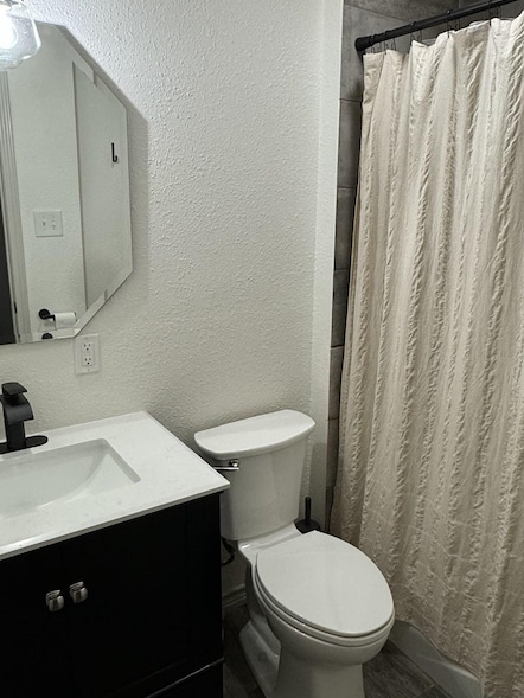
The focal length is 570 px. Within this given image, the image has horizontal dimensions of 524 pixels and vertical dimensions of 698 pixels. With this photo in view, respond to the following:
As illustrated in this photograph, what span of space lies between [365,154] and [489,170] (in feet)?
1.67

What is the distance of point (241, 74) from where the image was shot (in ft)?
5.96

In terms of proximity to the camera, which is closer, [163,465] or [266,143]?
[163,465]

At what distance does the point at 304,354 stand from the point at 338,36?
111 cm

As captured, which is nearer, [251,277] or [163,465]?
[163,465]

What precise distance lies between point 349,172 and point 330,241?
0.80 feet

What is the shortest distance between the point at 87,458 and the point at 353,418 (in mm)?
938

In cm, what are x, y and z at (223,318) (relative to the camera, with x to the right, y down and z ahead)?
(-13, -11, 196)

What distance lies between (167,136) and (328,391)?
1051 mm

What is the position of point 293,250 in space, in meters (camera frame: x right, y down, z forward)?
(0.12, -0.36, 2.06)

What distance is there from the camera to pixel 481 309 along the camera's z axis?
1.57 metres

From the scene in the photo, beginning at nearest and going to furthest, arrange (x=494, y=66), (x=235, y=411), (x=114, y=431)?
(x=494, y=66)
(x=114, y=431)
(x=235, y=411)

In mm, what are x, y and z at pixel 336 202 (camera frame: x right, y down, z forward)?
(261, -515, 1990)

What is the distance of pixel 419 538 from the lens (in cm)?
188

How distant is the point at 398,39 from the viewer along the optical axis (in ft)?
6.35

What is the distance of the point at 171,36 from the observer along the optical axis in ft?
5.48

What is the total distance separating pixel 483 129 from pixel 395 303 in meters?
0.59

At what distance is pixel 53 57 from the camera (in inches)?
59.6

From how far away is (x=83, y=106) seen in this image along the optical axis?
158cm

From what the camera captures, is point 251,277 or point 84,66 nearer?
point 84,66

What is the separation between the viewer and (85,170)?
1.62 metres

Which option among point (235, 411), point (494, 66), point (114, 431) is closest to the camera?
point (494, 66)

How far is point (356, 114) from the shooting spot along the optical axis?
76.6 inches
